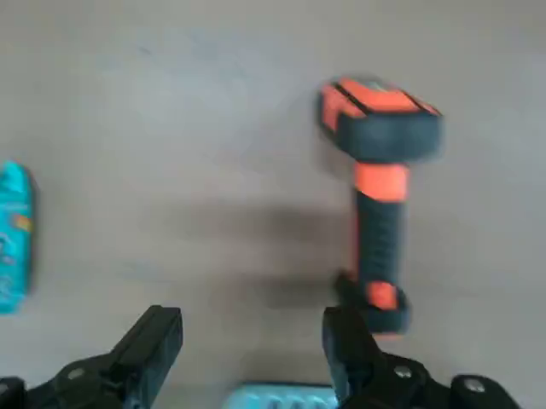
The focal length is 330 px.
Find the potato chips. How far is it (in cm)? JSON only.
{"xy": [14, 239], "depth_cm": 27.0}
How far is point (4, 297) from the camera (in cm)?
27.5
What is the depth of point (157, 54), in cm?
26.8
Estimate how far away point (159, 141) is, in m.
0.279
